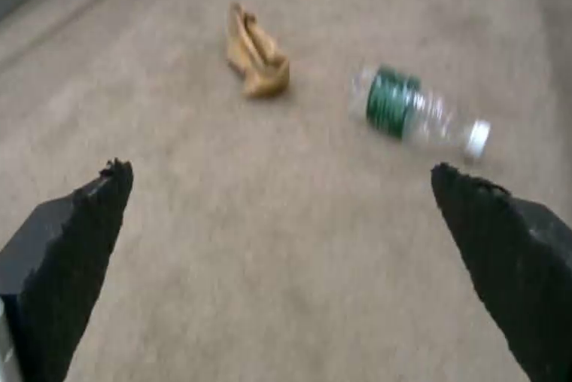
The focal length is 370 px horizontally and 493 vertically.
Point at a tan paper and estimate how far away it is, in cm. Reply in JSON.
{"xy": [256, 54], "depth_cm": 59.2}
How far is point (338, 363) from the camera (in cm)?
32.8
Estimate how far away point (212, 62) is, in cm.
68.0
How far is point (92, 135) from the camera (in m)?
0.574
